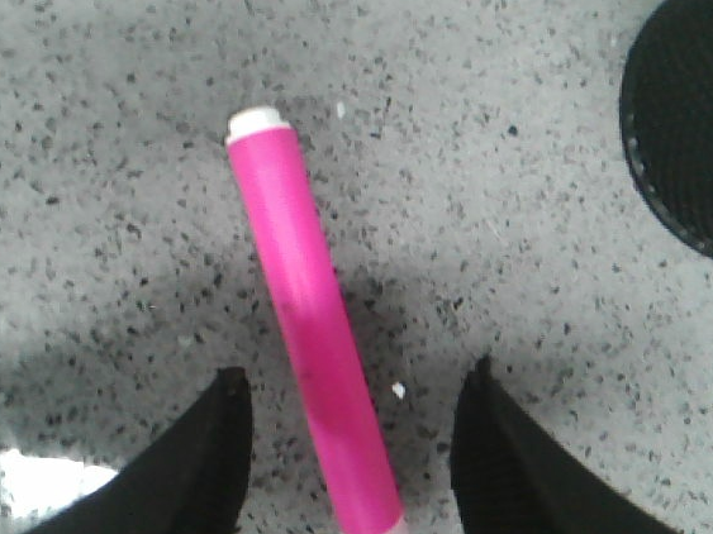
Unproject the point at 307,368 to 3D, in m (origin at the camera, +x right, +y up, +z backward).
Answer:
(-0.011, -0.023, -0.141)

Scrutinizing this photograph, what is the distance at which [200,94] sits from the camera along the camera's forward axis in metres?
0.15

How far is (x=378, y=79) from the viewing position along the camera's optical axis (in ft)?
0.51

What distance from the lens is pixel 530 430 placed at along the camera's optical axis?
0.304ft

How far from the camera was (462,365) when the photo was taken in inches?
6.30

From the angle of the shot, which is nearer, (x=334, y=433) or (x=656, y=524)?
(x=656, y=524)

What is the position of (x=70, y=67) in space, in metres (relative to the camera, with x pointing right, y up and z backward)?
(-0.065, 0.045, -0.141)

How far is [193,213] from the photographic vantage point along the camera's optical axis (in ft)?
0.48

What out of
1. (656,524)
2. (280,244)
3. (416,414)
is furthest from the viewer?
(416,414)

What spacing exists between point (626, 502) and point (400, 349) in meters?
0.08

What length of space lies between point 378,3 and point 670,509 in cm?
15.4

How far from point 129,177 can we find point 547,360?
11.3 cm

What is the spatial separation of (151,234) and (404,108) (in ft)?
0.23

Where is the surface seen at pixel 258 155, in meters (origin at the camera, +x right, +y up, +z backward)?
(-0.021, 0.024, -0.135)

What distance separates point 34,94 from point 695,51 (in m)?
0.16

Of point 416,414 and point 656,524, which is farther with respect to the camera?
point 416,414

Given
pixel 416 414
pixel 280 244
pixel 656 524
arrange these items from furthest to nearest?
pixel 416 414, pixel 280 244, pixel 656 524

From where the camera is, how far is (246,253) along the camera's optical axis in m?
0.15

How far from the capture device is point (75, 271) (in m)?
0.14

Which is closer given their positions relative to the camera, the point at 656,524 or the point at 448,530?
the point at 656,524

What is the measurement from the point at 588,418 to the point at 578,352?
17mm

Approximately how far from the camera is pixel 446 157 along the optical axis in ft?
0.52

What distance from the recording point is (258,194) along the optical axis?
0.14 meters
